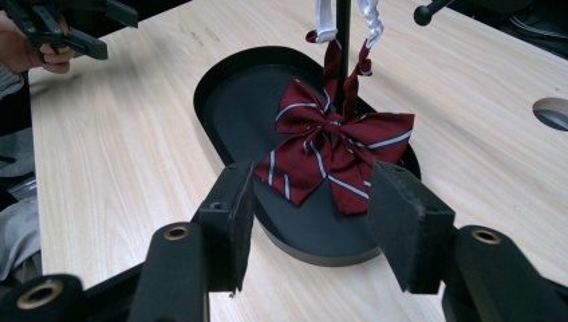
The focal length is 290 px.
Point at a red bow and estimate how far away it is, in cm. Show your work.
Position in the image: (332, 148)
Edge pixels: (285, 95), (383, 160)
Size in pixels = sqrt((383 - 285)^2 + (160 - 95)^2) = 118 px
True size ≈ 11.5 cm
Distance = focal length * true size / size in pixels = 290 * 11.5 / 118 = 28.3 cm
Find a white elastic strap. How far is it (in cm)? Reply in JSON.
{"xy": [326, 30], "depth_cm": 20.5}
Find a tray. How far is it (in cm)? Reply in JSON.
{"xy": [324, 238], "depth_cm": 25.2}
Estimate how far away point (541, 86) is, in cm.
32.4
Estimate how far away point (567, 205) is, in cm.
24.4
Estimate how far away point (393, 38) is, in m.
0.41
